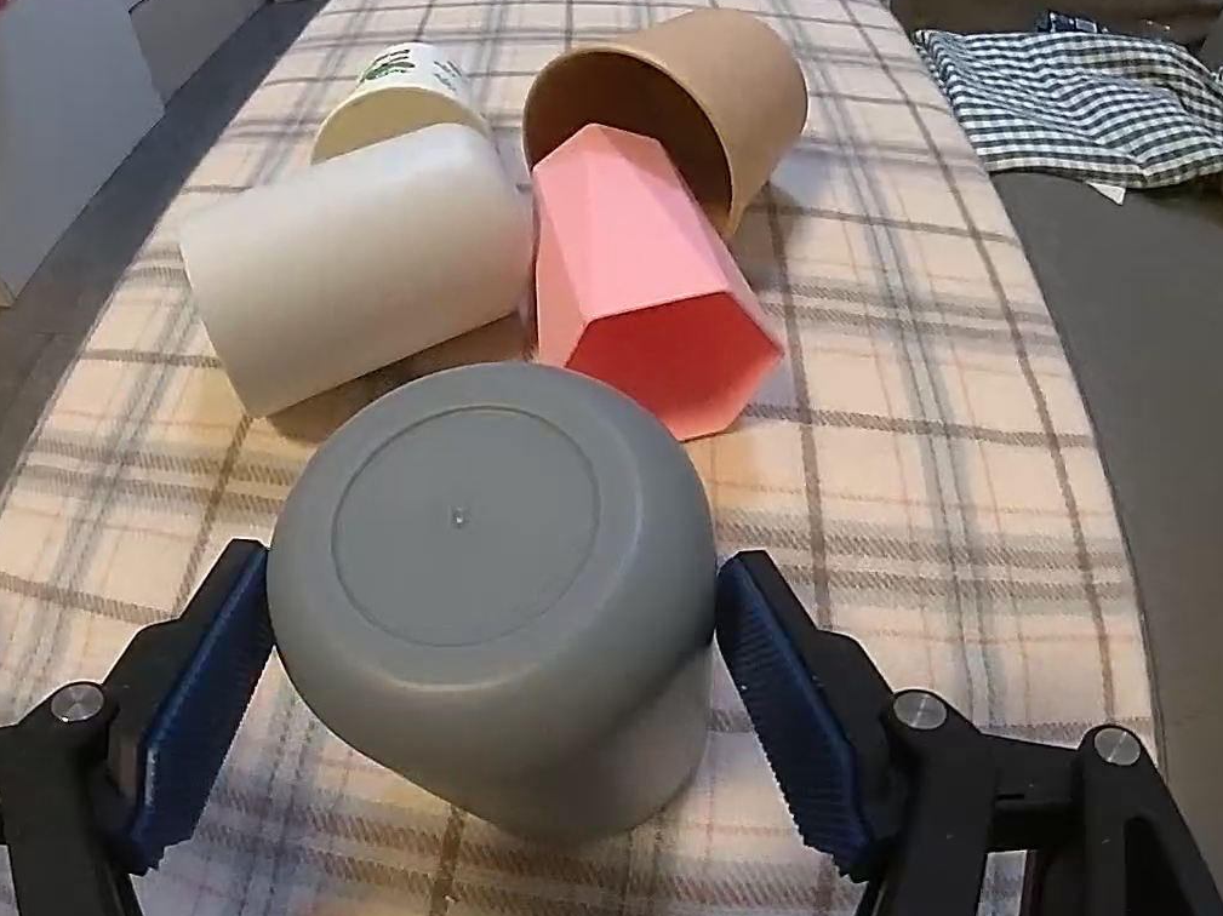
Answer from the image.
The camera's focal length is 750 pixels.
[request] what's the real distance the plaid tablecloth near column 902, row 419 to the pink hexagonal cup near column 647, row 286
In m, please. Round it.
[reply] About 0.11 meters apart.
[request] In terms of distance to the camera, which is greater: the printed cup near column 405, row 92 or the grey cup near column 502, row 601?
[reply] Probably the printed cup.
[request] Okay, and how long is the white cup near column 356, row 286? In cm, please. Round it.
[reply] close to 10 centimeters
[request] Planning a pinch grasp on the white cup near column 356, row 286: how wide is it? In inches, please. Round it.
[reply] Approximately 3 inches.
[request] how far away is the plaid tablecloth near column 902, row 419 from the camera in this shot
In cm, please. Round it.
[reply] I'd say 22 centimeters.
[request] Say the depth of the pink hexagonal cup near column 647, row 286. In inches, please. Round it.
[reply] That's 7 inches.
